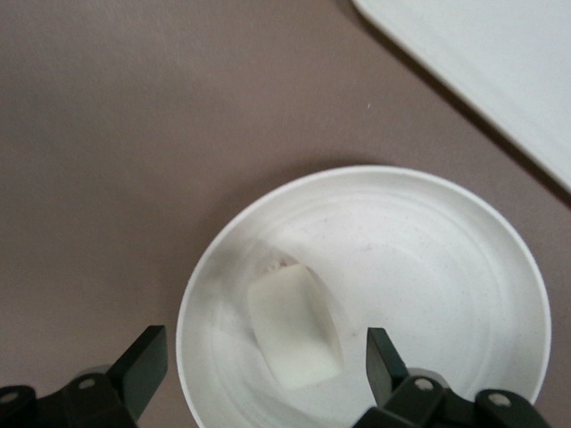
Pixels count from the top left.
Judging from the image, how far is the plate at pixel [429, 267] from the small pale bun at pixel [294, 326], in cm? 8.8 cm
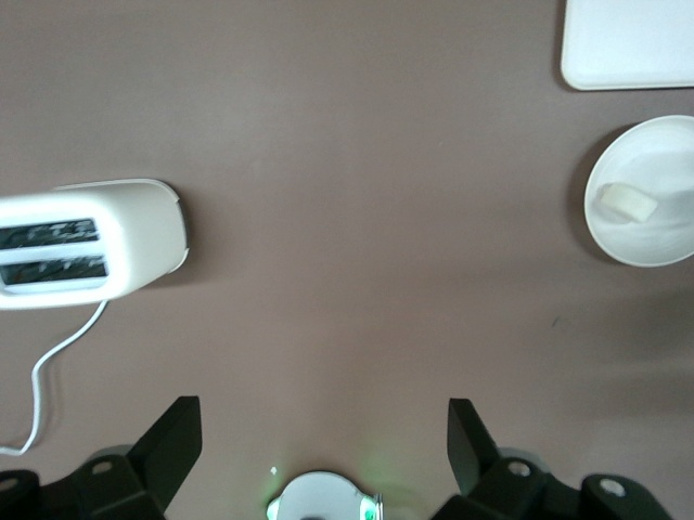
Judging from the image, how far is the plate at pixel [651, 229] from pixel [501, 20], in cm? 35.5 cm
